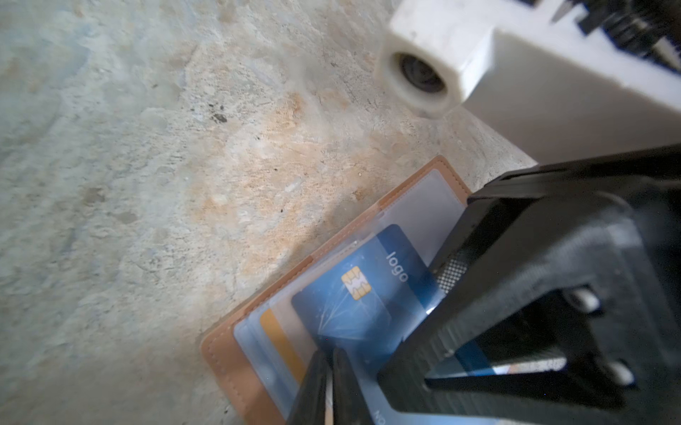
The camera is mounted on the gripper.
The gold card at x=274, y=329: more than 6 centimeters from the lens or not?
yes

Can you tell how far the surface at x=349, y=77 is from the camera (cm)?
16.6 centimeters

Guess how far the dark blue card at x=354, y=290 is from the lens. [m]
0.100 meters

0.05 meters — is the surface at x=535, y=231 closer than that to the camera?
no

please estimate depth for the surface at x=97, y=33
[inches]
4.2 inches

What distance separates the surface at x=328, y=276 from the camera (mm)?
101 millimeters

